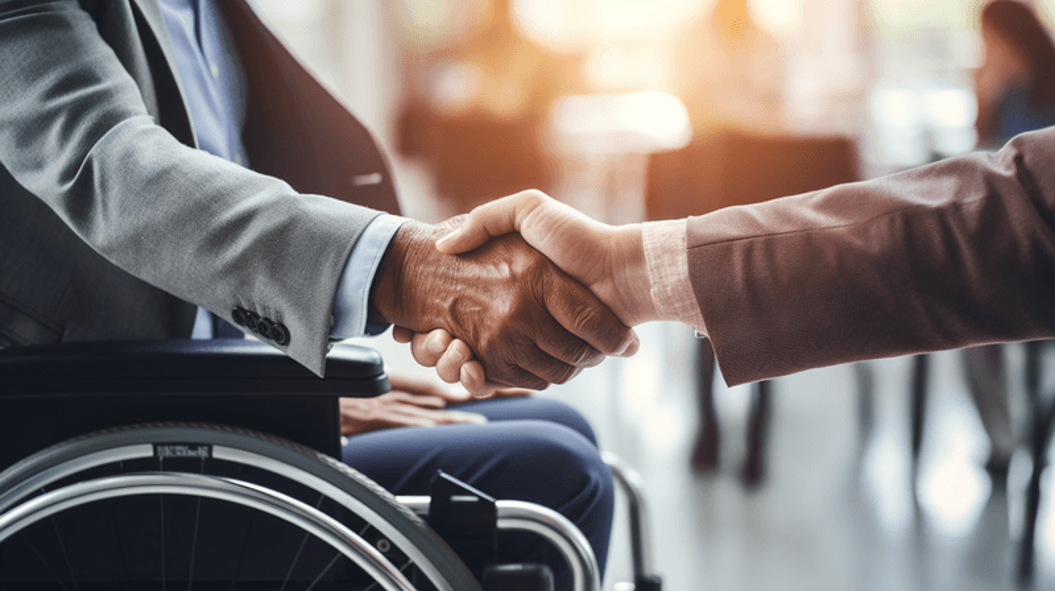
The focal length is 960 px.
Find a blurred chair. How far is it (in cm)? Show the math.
Location: (739, 186)
Opposite edges: (712, 468), (749, 133)
Span in the image = √((749 − 712)² + (468 − 133)²) = 337 px
Actual span ≈ 78.0 cm
Distance from the camera = focal length × actual span ÷ span in the image = 960 × 78.0 ÷ 337 = 222.2 cm
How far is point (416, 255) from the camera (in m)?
0.888
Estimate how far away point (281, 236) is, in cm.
80.5
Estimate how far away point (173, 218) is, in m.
0.799
